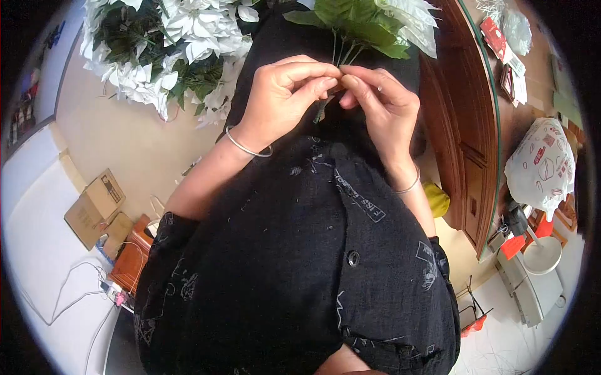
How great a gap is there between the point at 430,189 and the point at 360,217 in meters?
0.570

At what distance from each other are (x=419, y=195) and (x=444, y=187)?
496 mm

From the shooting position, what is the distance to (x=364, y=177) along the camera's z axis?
209mm

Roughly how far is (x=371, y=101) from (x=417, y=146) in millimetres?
627

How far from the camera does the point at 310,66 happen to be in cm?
16.3

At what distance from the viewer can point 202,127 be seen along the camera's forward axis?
64.2 cm

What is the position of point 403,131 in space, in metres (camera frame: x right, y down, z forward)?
(0.117, -0.065, 0.181)

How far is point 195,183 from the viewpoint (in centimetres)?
22.8

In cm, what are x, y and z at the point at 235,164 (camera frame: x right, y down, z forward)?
(-7.5, -3.2, 22.4)

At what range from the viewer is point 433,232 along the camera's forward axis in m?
0.278

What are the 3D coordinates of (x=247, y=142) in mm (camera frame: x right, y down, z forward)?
(-54, -53, 201)

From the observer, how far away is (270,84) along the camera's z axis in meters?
0.162

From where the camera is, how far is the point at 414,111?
16.6 cm

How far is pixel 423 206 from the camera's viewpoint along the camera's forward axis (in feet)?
0.833

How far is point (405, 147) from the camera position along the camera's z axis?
201mm

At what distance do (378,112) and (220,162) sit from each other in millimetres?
190
